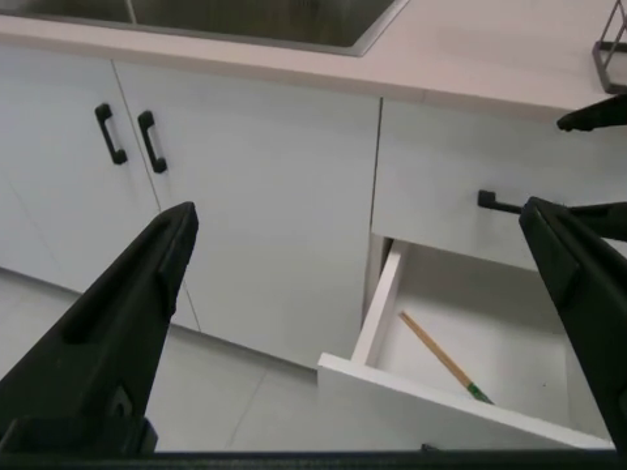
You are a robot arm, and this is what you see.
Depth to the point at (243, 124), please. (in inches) About 23.1 in
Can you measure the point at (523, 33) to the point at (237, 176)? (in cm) About 46.6 cm
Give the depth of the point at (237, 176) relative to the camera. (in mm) About 649 mm
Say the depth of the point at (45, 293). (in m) About 1.189 m
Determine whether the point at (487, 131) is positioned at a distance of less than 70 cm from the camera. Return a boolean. True
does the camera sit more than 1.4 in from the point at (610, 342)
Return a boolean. True
